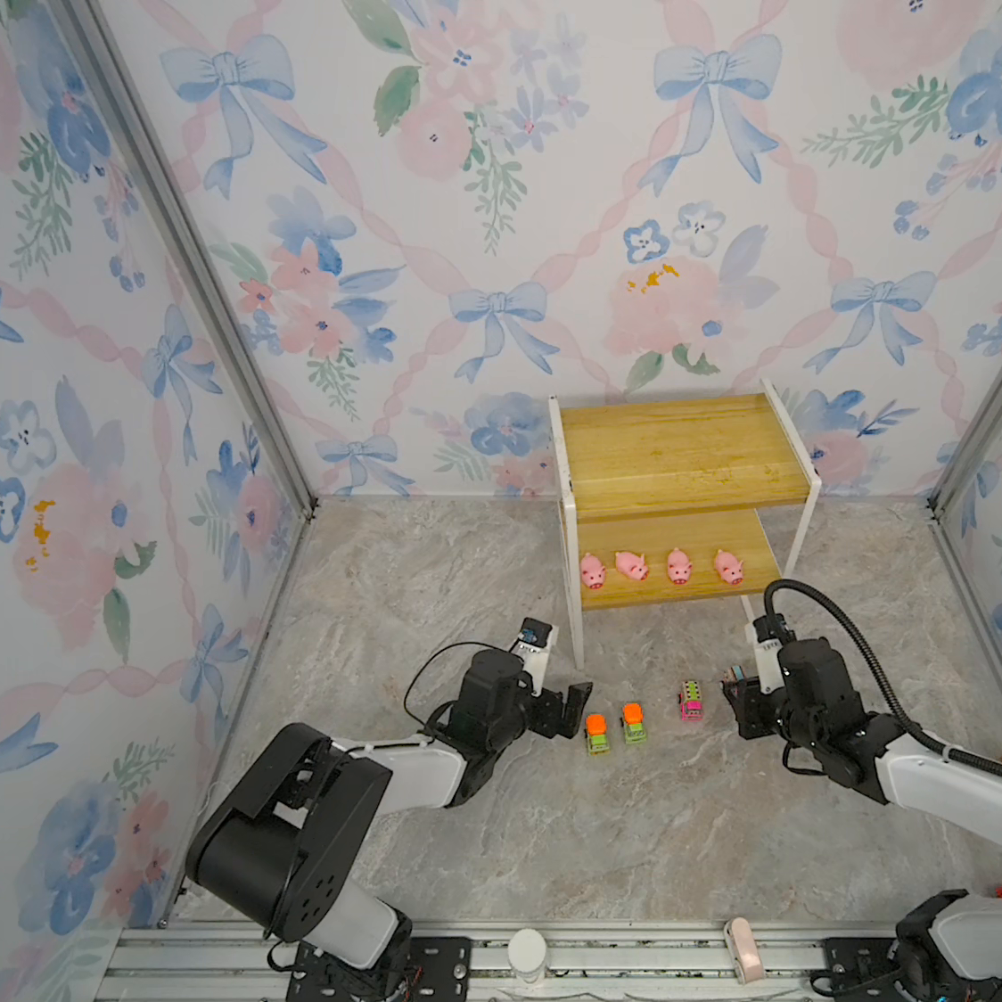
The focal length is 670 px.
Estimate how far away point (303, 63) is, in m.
0.75
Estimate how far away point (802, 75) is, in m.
0.76
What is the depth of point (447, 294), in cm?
96.2
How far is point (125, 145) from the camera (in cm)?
77.3
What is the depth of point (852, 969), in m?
0.75
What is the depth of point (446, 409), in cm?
111.6
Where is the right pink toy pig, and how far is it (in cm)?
(728, 567), 89.8 cm
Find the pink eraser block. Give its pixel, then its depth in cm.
(741, 931), 75.5 cm
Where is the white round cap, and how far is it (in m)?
(528, 949), 0.706 m
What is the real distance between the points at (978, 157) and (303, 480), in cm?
112.7
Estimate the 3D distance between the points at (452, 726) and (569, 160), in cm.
70.0
